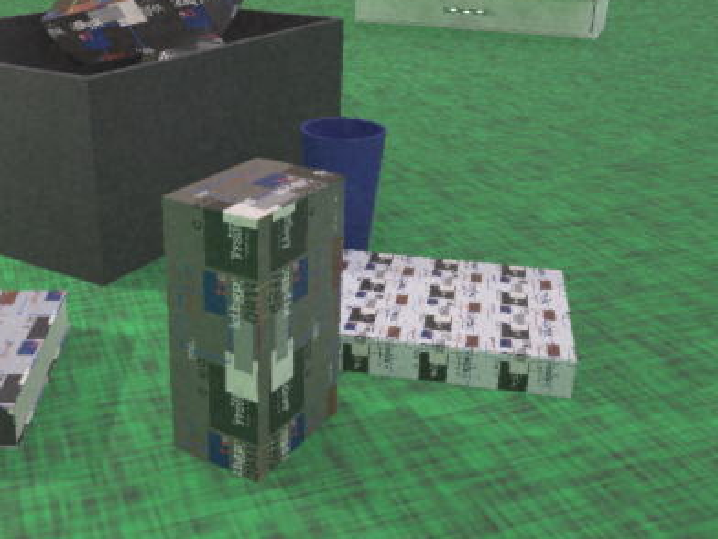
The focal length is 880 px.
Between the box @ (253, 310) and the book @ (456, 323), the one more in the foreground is the box.
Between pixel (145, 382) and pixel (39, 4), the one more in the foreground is pixel (145, 382).
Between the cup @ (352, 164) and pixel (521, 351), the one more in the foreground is pixel (521, 351).
